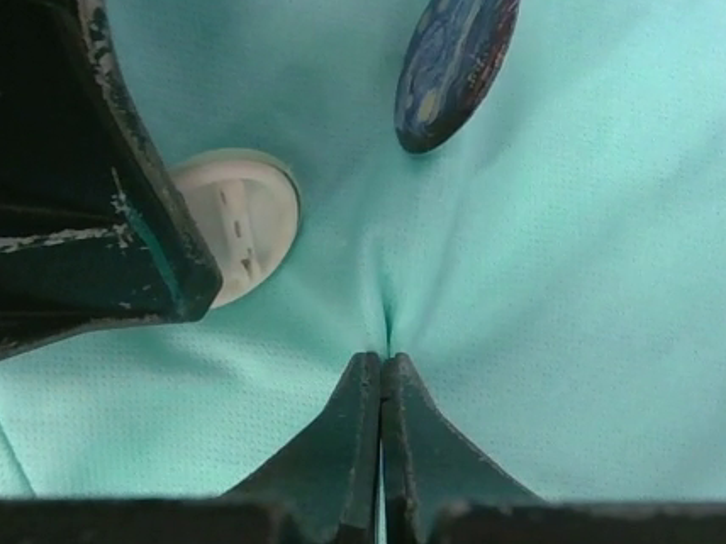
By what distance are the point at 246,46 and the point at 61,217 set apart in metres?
0.072

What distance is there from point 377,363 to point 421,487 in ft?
0.198

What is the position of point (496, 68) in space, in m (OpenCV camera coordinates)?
(0.026, -0.039, 0.141)

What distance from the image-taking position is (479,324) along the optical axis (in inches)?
6.62

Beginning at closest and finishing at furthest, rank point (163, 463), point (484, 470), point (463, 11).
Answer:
1. point (484, 470)
2. point (463, 11)
3. point (163, 463)

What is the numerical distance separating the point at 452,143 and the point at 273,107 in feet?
0.138

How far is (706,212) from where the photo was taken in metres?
0.173

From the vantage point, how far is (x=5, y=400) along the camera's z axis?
0.541ft

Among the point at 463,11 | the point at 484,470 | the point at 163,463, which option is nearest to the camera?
the point at 484,470

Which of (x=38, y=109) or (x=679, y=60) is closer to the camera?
(x=38, y=109)

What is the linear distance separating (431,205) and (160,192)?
6.6cm

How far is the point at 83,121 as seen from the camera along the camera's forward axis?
4.23 inches

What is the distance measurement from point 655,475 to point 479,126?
0.303 feet

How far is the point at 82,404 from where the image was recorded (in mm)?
166

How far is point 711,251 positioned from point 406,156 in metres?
0.077

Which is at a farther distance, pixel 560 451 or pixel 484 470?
pixel 560 451

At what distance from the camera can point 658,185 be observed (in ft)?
0.562

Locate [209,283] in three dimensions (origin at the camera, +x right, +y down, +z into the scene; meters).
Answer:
(-0.031, 0.003, 0.152)

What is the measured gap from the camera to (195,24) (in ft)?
0.561

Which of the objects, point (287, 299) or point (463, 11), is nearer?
point (463, 11)

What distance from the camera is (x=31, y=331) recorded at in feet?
0.414

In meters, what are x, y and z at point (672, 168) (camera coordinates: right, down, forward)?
(0.074, -0.025, 0.172)

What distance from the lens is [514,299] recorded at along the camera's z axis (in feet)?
0.553
